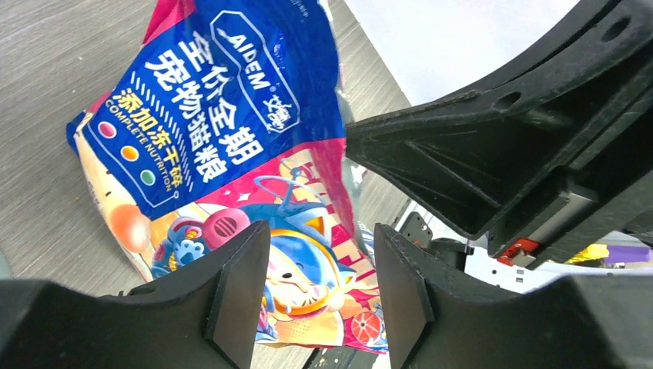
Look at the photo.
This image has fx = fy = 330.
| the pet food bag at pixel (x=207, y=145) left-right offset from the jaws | 7.0 cm left |
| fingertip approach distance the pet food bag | 6.9 cm |
